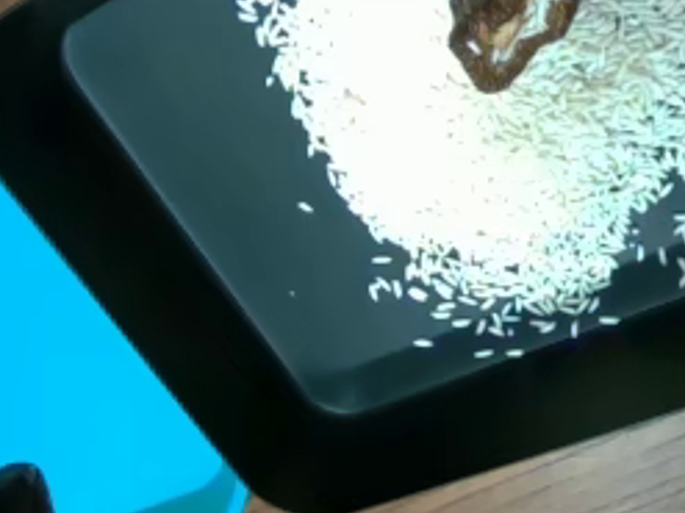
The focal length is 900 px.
Is the separation between the point at x=456, y=142 and the camera under 0.38 m? Reply YES or NO.
Answer: YES.
I'd like the distance from the camera to the point at x=672, y=223.
Answer: 0.264 m.
Based on this photo, what's the distance between the point at x=672, y=223 and the point at x=561, y=350?
Answer: 0.060 m.
